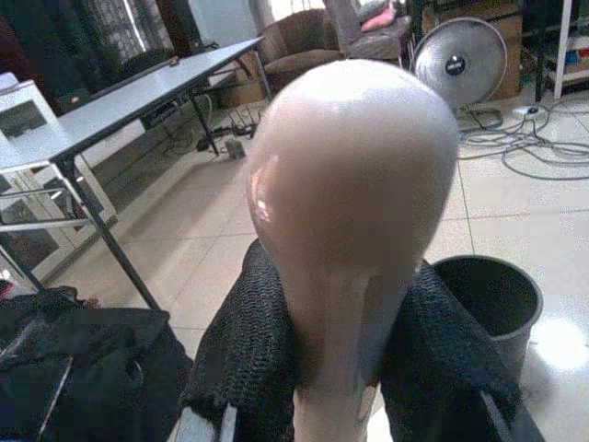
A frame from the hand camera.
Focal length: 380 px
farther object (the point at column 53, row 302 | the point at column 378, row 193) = point at column 53, row 302
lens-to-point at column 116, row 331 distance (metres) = 0.898
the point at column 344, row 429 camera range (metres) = 0.094
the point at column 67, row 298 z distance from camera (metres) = 1.193
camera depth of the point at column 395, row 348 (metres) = 0.074
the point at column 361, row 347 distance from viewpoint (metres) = 0.063
